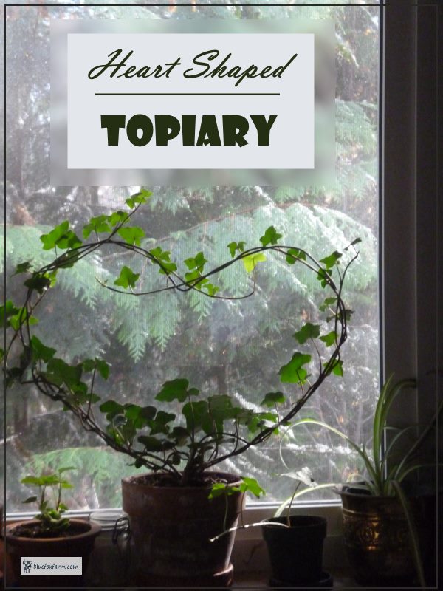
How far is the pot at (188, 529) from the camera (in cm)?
157.6
